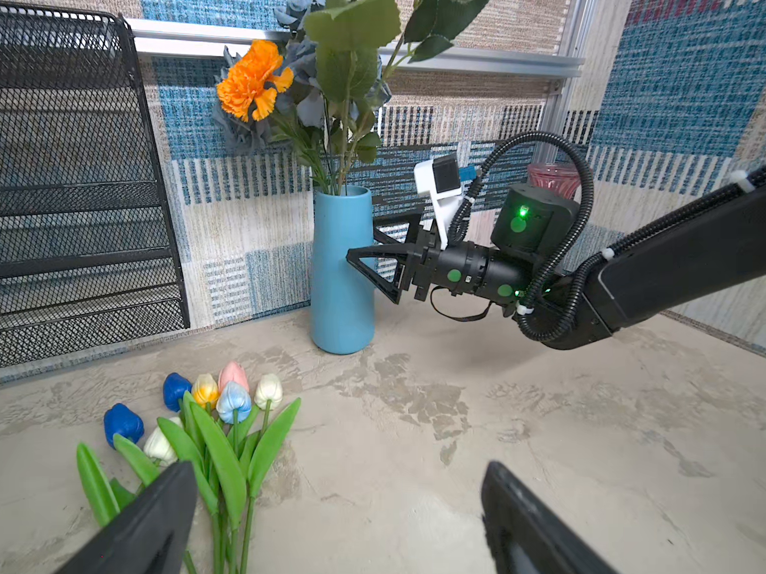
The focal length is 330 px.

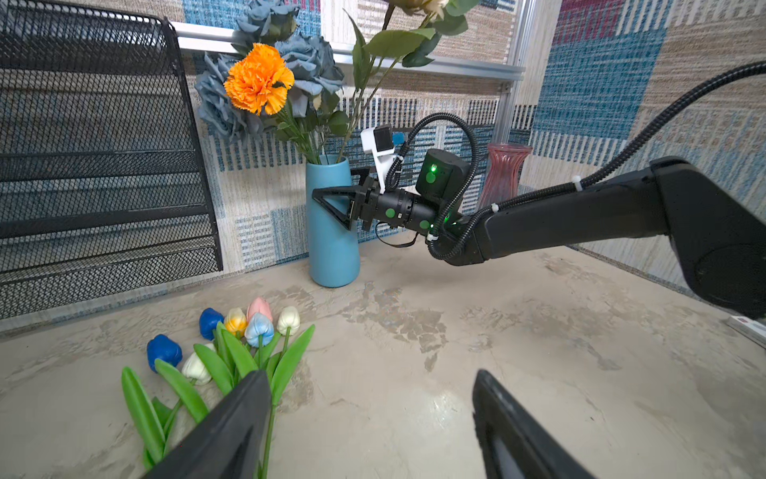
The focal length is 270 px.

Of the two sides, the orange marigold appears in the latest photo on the left.
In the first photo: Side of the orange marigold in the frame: left.
